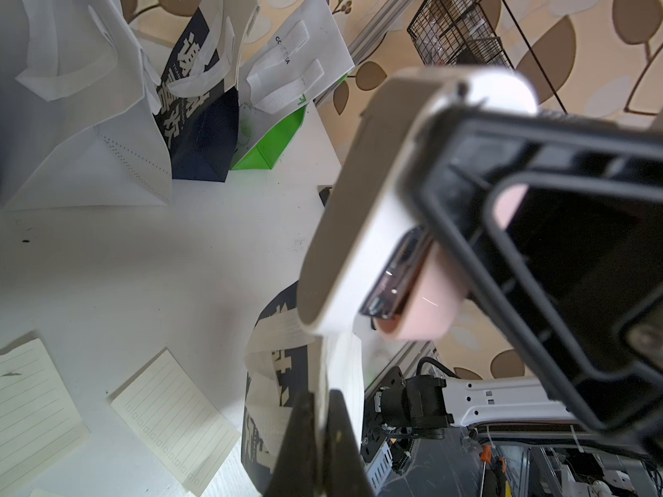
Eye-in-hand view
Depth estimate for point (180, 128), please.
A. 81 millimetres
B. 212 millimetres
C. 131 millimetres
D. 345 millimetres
D
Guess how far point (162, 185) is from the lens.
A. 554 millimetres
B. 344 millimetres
B
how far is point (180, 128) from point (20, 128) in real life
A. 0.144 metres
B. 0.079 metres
A
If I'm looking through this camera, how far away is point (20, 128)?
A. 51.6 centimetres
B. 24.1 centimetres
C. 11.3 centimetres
B
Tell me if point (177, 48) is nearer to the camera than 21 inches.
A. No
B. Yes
B
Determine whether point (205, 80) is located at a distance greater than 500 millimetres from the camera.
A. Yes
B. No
B
